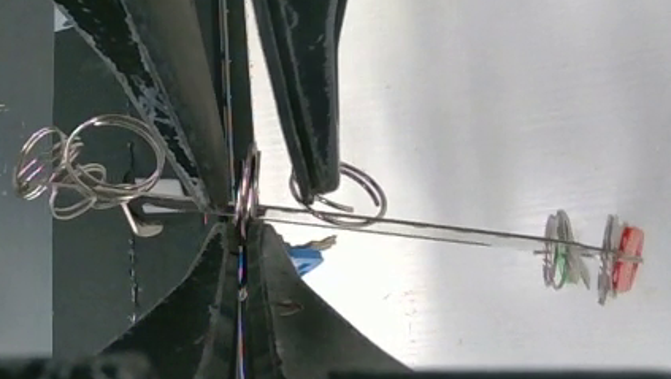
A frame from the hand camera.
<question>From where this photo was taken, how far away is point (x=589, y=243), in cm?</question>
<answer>Around 33.7 cm.</answer>
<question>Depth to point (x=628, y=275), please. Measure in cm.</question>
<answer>Around 33.1 cm.</answer>
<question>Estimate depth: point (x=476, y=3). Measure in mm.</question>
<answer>Around 364 mm.</answer>
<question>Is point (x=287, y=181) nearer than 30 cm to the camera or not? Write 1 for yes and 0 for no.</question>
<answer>0</answer>
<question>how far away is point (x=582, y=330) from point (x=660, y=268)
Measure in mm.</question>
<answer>Around 44 mm.</answer>
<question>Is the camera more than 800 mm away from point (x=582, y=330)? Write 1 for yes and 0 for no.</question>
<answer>0</answer>
